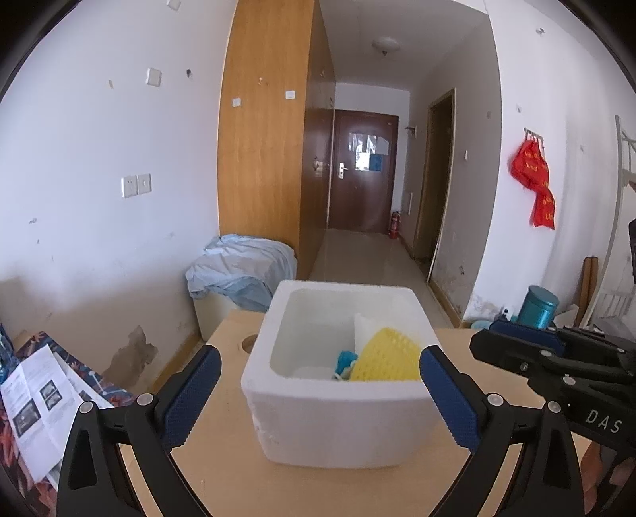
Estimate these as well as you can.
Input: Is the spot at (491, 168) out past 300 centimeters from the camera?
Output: Nope.
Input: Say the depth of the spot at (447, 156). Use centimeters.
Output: 223.3
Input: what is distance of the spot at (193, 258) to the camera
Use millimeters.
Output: 1313
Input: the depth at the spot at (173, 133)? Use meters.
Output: 0.899
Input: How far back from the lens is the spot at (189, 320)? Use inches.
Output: 51.6
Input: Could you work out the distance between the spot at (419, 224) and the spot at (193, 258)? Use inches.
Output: 97.5
